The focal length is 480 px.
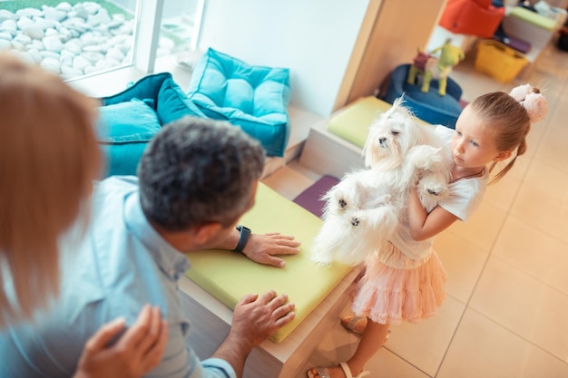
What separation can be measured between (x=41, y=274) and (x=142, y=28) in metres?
2.03

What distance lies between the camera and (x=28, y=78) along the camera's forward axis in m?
0.67

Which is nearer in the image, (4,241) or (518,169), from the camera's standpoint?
(4,241)

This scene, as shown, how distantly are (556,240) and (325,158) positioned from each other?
165 cm

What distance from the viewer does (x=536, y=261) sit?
9.30 ft

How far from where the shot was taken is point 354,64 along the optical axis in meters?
2.77

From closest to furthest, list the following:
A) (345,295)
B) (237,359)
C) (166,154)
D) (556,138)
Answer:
(166,154) < (237,359) < (345,295) < (556,138)

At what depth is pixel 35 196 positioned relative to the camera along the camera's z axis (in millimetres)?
671

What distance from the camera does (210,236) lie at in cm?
90

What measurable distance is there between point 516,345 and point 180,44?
8.08 feet

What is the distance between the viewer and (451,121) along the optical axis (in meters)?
2.72

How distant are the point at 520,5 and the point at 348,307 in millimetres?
5717

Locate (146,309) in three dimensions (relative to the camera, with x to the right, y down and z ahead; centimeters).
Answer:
(-22, 19, 76)

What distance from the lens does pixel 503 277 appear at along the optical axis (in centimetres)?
263

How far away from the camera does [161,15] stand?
2.48 meters

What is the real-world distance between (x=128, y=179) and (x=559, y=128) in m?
4.80

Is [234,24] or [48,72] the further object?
[234,24]

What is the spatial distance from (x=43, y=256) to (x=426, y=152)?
108cm

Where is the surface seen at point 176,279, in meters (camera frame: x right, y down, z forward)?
(-0.22, 0.18, 0.98)

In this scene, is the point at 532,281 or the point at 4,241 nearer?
the point at 4,241

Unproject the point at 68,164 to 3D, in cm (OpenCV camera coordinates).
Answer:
(-31, -3, 69)

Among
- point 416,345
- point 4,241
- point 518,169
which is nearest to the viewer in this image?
point 4,241

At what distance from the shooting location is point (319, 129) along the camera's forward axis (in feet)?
8.61
